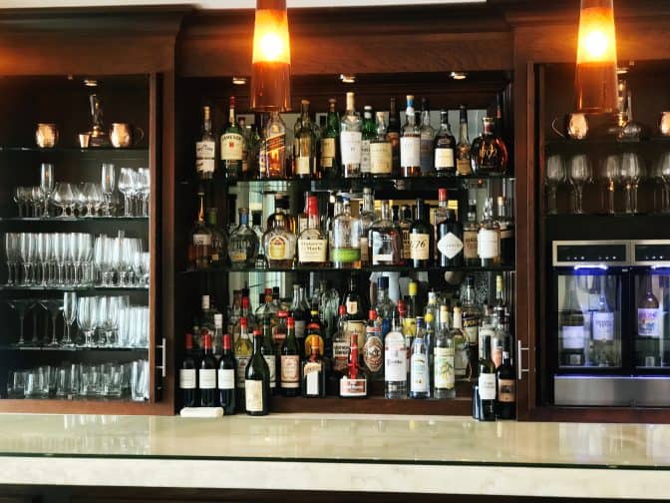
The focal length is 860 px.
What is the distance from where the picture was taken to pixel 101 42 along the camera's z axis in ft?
11.0

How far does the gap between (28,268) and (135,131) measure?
73 cm

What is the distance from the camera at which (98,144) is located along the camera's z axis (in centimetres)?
360

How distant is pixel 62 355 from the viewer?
3.79 metres

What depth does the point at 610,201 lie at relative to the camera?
3488 millimetres

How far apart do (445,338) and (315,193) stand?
82 centimetres

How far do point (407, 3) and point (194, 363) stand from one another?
1.60 m

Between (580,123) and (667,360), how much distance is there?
3.20ft

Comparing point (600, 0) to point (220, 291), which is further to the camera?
point (220, 291)

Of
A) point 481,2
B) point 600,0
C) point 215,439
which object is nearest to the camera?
point 600,0

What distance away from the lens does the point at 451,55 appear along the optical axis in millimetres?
3268

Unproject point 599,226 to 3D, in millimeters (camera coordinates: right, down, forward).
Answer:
(1100, -106, 3584)

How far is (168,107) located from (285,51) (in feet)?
4.34

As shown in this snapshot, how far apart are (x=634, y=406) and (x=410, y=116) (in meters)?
1.42

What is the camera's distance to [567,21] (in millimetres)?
3174

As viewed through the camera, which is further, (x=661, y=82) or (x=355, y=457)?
(x=661, y=82)

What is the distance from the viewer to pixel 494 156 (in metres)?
3.40

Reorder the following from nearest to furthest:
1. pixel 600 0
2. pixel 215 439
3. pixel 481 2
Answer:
pixel 600 0, pixel 215 439, pixel 481 2

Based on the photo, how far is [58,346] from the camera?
355cm

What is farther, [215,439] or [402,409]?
[402,409]

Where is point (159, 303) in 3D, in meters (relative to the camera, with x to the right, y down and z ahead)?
(-0.69, 0.20, 3.36)

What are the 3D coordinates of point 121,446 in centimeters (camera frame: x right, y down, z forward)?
(-59, 54, 238)

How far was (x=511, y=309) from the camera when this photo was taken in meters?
3.42
